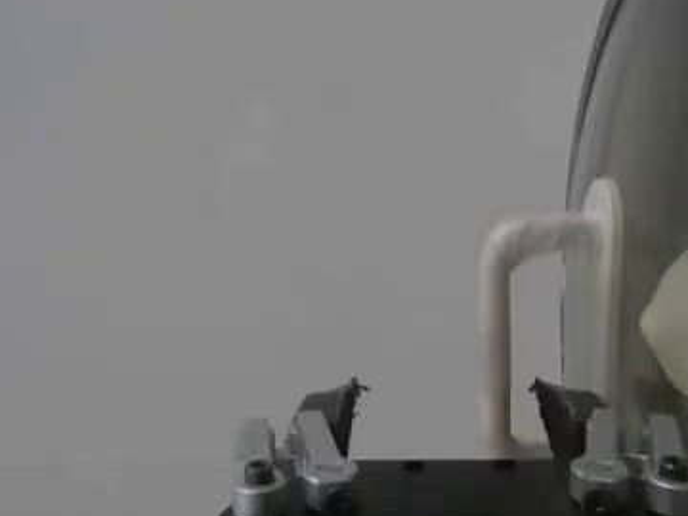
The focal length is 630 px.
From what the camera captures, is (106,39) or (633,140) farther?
(106,39)

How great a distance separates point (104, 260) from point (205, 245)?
0.288 feet

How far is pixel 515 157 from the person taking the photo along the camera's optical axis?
0.544 meters

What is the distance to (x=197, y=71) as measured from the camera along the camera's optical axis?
0.559m

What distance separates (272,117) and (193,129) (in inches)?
2.68

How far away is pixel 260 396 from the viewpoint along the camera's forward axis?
55.9 cm

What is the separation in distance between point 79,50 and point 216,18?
12.1 cm

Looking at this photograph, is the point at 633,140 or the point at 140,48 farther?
the point at 140,48

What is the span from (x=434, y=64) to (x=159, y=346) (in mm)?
343

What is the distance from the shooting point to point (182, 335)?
0.563 metres

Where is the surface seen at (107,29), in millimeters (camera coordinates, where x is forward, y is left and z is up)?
(563, 201, 196)

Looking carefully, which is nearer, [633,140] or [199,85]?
[633,140]

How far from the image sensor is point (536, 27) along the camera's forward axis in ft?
1.772

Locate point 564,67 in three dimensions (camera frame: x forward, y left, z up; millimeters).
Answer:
(540, -197, 169)

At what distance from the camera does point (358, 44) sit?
55.0 cm

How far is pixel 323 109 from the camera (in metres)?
0.552

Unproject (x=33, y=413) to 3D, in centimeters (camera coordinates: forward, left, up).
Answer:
(57.6, 26.7, -13.5)

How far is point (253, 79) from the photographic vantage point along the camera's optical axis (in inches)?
21.88

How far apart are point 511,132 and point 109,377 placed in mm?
410

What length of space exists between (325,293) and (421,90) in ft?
0.643

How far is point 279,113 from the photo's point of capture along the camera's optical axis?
55.5 cm
